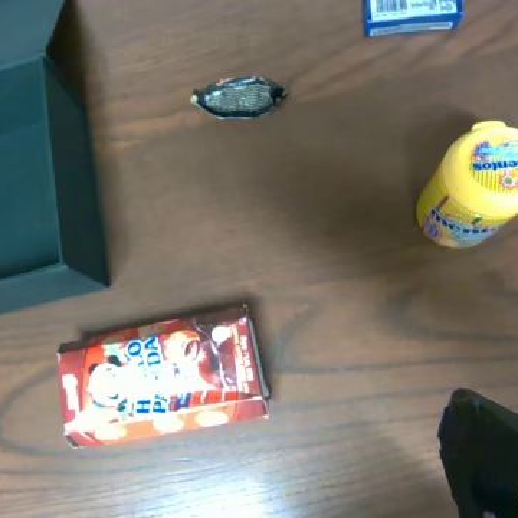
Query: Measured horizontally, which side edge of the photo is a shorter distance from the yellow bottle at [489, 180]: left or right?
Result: right
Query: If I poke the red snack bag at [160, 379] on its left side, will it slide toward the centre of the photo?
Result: yes
